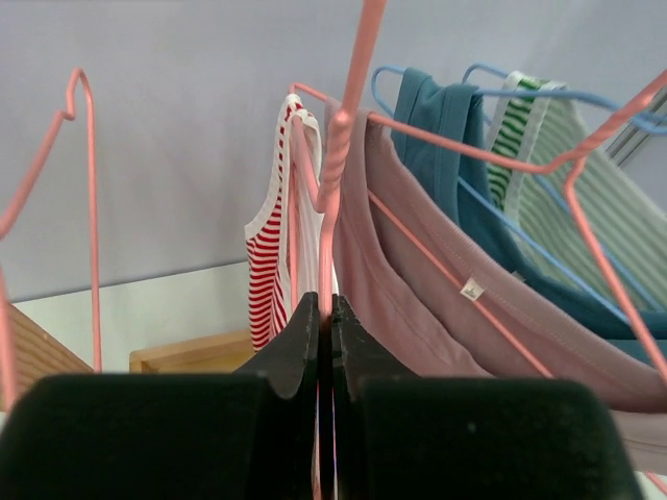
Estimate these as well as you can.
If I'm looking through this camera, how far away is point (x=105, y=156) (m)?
I'd say 0.434 m.

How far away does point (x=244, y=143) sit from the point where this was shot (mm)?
The depth is 476 mm.

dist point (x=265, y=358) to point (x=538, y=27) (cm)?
About 53.3 cm apart.

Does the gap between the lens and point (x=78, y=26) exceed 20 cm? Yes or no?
Yes

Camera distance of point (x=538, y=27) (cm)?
It's about 46.3 cm away.

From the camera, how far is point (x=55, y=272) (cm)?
Estimated at 56.7 cm.

